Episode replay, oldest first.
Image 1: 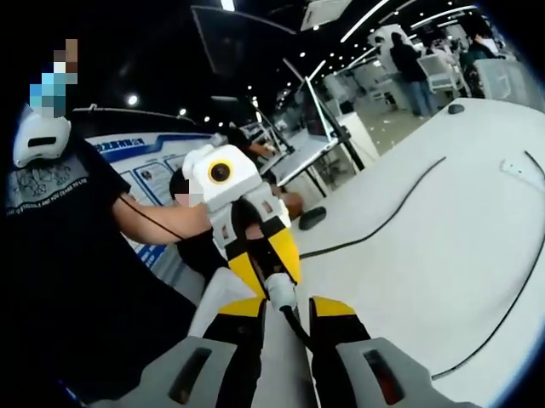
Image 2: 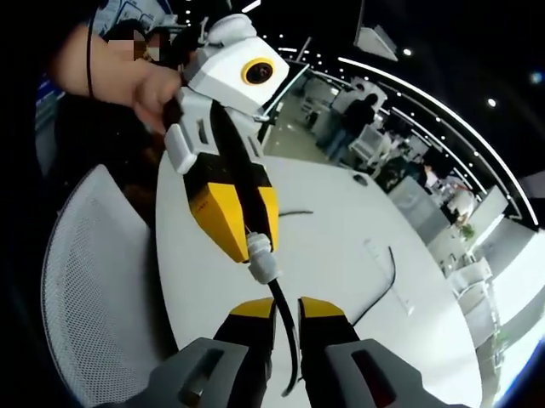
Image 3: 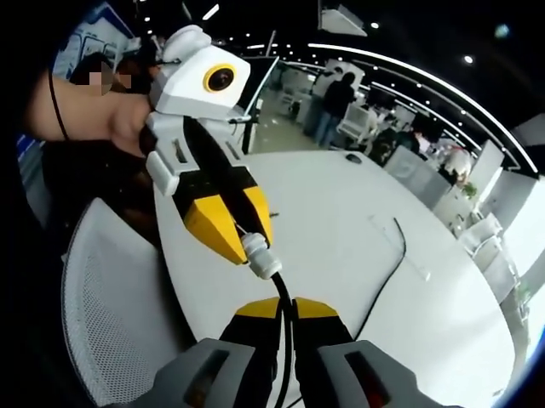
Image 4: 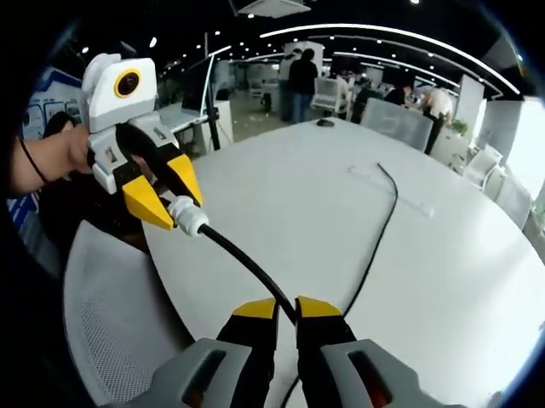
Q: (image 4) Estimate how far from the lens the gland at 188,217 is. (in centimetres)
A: 11.0 centimeters
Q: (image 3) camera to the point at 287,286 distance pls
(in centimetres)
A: 32.4 centimeters
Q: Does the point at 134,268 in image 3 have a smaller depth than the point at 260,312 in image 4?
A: no
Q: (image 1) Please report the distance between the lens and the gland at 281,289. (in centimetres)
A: 12.2 centimeters
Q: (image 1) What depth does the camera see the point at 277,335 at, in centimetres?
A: 29.6 centimeters
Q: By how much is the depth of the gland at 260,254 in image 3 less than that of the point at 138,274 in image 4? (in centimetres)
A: 15.0 centimeters
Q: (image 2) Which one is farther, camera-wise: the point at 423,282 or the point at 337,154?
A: the point at 337,154
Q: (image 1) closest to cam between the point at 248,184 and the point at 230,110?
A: the point at 248,184
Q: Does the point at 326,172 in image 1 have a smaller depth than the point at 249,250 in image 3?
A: no
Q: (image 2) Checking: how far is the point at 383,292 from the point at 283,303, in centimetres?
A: 47.1 centimeters
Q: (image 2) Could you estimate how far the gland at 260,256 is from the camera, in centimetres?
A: 11.0 centimeters
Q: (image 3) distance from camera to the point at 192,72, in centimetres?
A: 8.5 centimeters
